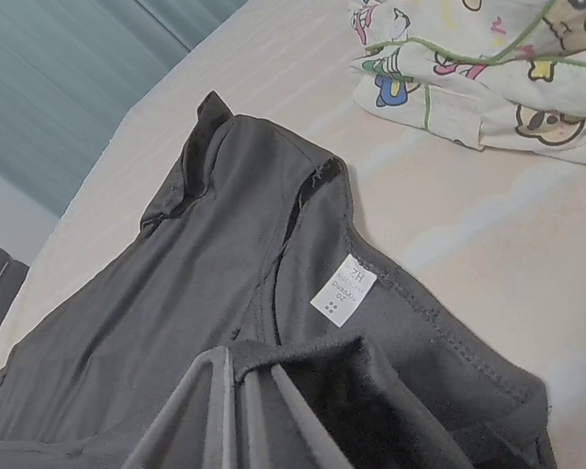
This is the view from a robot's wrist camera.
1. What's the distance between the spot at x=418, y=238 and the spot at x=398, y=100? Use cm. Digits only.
9.1
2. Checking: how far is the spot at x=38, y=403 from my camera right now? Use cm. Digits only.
28.1
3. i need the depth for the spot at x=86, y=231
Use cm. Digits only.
55.5
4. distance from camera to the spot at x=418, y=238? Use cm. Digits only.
16.5
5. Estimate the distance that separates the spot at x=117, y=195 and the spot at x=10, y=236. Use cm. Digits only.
201.0
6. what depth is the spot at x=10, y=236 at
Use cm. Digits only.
179.2
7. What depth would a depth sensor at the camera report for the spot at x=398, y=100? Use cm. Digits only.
19.9
